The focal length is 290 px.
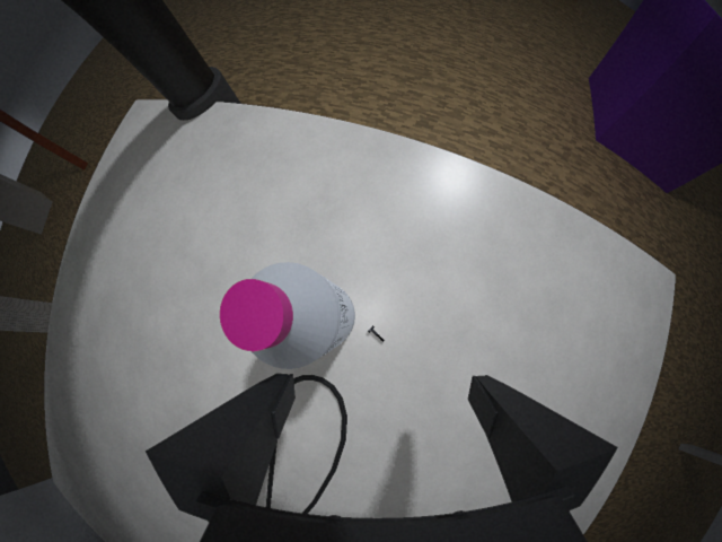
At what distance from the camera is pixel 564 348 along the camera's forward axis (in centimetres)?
22.6

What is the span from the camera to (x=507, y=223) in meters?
0.250

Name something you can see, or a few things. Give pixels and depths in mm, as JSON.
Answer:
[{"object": "bottle", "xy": [271, 315], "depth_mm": 109}]

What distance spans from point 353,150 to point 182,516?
0.501 meters

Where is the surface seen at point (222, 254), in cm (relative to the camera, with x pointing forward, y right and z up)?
(26.7, -14.0, 1.7)

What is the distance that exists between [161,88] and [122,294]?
262mm

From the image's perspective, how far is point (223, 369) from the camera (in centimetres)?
24.8

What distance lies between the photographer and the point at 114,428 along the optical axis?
245 mm

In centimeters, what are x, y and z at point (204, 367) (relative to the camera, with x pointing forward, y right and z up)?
(25.0, -16.0, -9.9)

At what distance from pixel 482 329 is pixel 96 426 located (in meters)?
0.534

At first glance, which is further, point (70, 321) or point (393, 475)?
point (70, 321)

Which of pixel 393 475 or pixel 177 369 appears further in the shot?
pixel 177 369

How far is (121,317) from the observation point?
0.267 metres

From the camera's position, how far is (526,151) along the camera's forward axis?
1.002m

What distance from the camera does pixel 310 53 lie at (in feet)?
3.848

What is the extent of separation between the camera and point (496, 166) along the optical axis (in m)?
1.001

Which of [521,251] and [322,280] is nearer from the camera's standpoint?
[322,280]

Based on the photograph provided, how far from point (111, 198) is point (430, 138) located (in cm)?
107.2
